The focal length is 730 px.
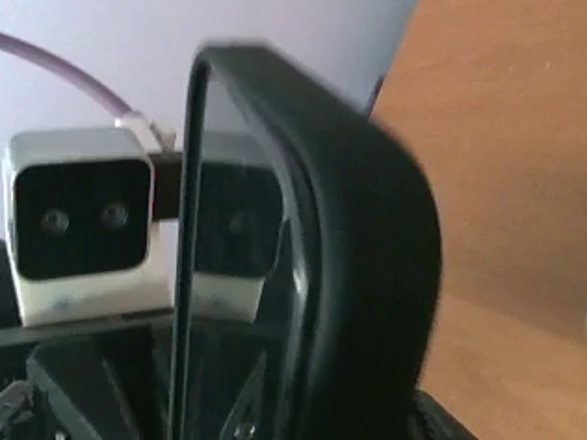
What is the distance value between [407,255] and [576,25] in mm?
436

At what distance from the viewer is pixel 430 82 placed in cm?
59.2

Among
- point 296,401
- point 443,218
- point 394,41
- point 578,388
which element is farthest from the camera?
point 394,41

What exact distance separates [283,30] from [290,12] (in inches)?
0.77

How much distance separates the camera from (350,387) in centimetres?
7.0

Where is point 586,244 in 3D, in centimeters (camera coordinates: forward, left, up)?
(39.0, -14.8, -1.2)

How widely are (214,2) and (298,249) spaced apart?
649 mm

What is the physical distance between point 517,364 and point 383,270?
0.361m

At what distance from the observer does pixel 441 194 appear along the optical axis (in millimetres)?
522

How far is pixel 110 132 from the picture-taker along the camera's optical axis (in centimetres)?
22.4

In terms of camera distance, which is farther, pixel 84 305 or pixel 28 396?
pixel 84 305

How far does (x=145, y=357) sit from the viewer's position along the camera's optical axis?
8.71 inches

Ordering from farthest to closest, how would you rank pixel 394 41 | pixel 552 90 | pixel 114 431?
pixel 394 41, pixel 552 90, pixel 114 431

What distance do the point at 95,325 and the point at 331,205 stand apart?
17.2cm

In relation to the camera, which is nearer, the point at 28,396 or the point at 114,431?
the point at 28,396

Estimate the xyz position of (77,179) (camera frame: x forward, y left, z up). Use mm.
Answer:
(210, 64, 12)

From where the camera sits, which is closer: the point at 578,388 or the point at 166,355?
the point at 166,355

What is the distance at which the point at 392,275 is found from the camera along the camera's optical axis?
0.068 m

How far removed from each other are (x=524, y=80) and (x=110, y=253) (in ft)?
1.129

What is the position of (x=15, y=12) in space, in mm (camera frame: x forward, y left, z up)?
(620, 249, 187)

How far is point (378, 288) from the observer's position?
67 mm

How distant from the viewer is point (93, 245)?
0.222m

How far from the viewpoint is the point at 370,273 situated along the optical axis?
67mm
